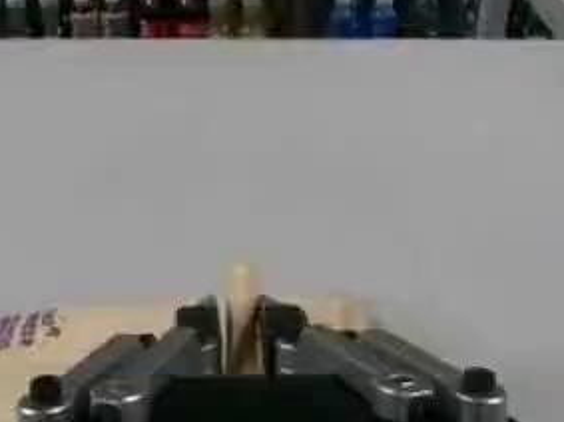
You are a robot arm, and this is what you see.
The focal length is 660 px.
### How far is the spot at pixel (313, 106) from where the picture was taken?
Its depth is about 48.2 cm.

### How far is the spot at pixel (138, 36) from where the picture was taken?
Its depth is about 137.4 cm.

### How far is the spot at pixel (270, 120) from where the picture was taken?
Its depth is about 46.5 cm.

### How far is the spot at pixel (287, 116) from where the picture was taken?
Its depth is about 47.1 cm.

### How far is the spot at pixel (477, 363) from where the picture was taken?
Its depth is about 29.5 cm.

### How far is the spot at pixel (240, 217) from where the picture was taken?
Its depth is about 37.4 cm.

